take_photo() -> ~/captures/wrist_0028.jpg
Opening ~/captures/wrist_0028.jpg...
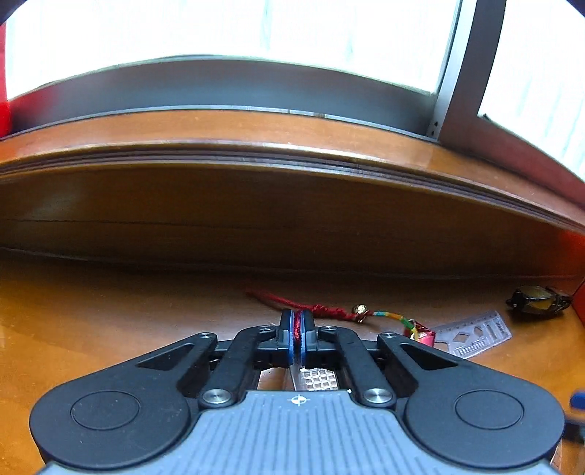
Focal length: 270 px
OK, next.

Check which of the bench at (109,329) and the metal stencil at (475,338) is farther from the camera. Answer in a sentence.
Checking the bench at (109,329) against the metal stencil at (475,338), the farther from the camera turns out to be the metal stencil.
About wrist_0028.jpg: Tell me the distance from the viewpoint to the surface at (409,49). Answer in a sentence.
From where the picture was taken, the surface at (409,49) is about 26.5 cm away.
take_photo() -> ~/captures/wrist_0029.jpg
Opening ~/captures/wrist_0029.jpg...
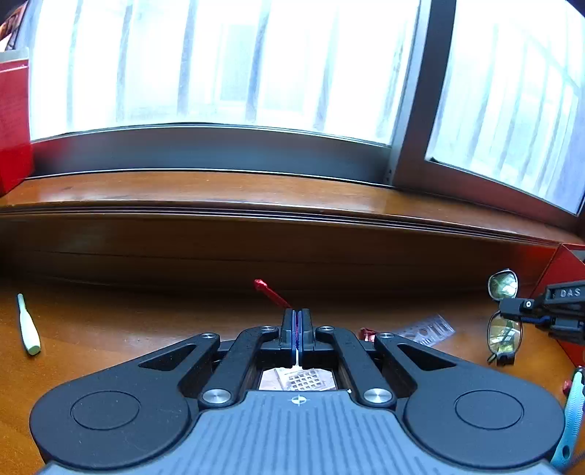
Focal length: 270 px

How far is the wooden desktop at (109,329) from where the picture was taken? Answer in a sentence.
The depth of the wooden desktop at (109,329) is 20.8 cm.
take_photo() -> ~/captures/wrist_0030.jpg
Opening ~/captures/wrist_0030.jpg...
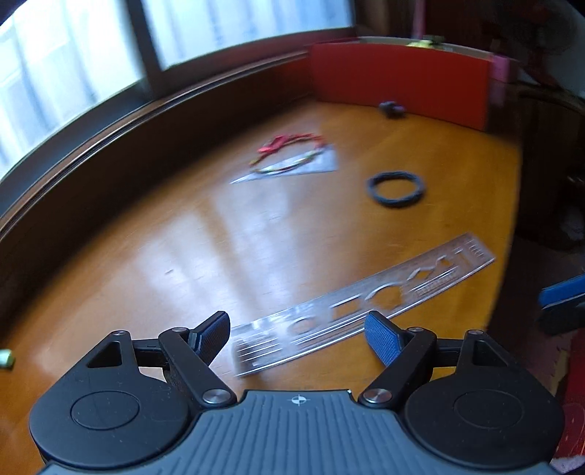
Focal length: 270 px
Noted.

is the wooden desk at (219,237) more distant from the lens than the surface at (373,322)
yes
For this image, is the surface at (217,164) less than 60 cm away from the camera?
yes
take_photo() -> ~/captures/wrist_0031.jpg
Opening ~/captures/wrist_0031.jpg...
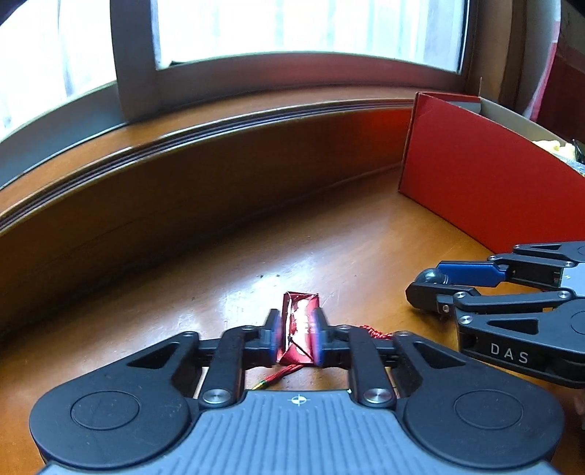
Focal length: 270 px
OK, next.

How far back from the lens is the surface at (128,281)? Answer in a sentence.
Seen from the camera, the surface at (128,281) lies at a depth of 19.3 cm.
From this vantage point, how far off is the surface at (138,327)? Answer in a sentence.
The distance between the lens and the surface at (138,327) is 16.4 cm.
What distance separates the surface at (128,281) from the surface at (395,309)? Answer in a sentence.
The segment joining the surface at (128,281) and the surface at (395,309) has a length of 20.8 cm.
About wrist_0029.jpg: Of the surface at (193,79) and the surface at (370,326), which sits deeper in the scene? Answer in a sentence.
In terms of distance to the camera, between the surface at (193,79) and the surface at (370,326) the larger belongs to the surface at (193,79).
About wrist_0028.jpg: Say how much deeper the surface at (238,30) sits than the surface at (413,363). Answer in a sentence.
Subtracting the depth of the surface at (413,363) from that of the surface at (238,30) gives 18.0 cm.
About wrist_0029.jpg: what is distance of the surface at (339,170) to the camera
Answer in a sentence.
From the lens, the surface at (339,170) is about 36.8 cm away.
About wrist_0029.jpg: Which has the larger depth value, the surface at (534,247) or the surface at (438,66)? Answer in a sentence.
In terms of distance to the camera, between the surface at (534,247) and the surface at (438,66) the larger belongs to the surface at (534,247).
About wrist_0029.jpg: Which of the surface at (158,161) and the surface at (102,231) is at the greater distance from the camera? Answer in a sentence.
Of the two, the surface at (158,161) and the surface at (102,231), the farther is the surface at (158,161).
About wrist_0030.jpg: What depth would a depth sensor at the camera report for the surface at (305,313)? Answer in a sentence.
Measured from the camera, the surface at (305,313) is 18.1 cm away.
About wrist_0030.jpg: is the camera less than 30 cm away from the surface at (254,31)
no
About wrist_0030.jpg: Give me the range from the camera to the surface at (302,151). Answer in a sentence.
The depth of the surface at (302,151) is 33.5 cm.
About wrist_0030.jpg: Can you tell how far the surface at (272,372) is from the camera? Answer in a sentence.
The distance from the camera to the surface at (272,372) is 15.5 cm.
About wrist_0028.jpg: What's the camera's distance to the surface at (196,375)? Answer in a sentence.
From where the picture was taken, the surface at (196,375) is about 7.1 cm away.
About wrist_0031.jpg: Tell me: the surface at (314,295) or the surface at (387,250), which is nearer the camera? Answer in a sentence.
Depth-wise, of the surface at (314,295) and the surface at (387,250), the nearer is the surface at (314,295).
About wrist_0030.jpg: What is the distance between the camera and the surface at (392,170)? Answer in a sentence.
The depth of the surface at (392,170) is 28.0 cm.
